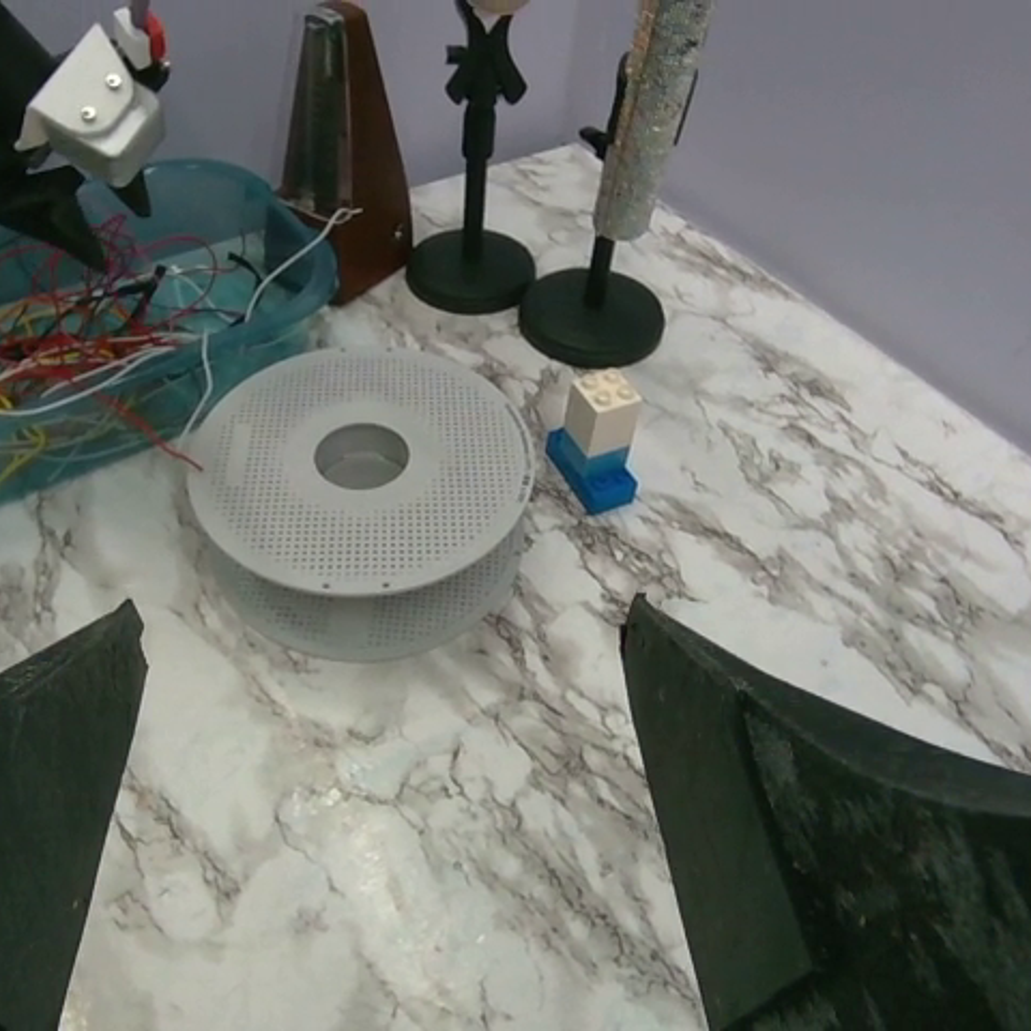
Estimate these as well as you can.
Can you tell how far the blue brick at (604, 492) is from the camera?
about 53.5 cm

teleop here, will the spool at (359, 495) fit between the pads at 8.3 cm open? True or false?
false

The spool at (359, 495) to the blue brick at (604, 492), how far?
about 16.5 cm

